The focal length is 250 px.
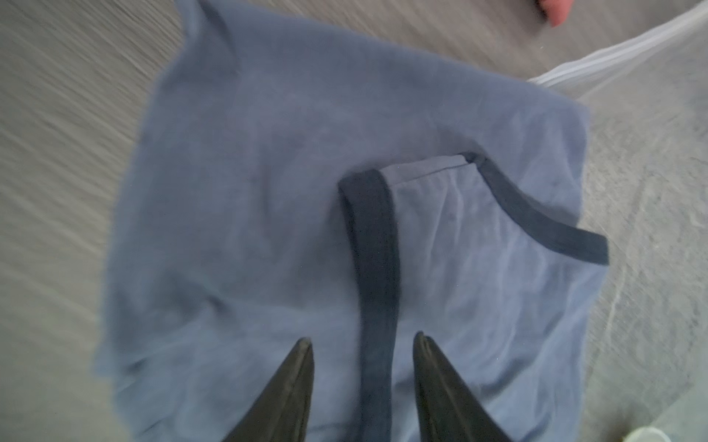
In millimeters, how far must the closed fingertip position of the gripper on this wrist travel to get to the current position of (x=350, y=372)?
57

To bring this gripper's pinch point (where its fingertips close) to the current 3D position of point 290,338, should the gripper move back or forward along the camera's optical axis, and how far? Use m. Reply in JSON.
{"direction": "forward", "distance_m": 0.036}

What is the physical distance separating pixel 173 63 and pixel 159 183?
57 mm

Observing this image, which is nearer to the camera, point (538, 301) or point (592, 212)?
point (538, 301)

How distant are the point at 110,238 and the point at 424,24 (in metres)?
0.205

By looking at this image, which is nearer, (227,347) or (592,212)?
(227,347)

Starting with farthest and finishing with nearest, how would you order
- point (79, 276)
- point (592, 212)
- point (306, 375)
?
point (592, 212) > point (79, 276) > point (306, 375)

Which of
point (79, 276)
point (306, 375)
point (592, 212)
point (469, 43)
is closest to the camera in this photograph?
point (306, 375)

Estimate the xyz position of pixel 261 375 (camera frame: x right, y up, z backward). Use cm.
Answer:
(-4.9, -7.7, -12.9)

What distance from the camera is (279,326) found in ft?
0.424

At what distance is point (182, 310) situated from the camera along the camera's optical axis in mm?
120

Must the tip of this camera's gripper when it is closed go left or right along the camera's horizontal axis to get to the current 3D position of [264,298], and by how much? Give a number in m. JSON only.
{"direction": "left", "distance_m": 0.047}

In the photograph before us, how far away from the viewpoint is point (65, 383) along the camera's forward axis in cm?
11.9

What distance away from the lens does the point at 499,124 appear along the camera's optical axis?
156 millimetres

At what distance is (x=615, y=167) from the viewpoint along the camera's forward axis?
0.655 feet

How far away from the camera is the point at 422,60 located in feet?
0.471

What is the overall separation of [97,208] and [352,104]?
0.137 meters

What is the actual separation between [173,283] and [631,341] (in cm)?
34.4

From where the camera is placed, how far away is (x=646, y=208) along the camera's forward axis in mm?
211

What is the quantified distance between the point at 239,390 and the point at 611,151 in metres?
0.304

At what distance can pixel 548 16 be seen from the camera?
16.7 centimetres

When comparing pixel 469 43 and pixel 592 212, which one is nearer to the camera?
pixel 469 43

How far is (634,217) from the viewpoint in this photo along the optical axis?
20.7cm

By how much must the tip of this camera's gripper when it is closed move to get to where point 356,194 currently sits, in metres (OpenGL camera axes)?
(0.000, 0.061, -0.037)

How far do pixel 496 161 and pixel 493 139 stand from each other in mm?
13

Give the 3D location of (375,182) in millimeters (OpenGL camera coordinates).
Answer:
(11, 17, -132)

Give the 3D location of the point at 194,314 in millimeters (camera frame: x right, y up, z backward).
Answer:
(-79, -44, -120)
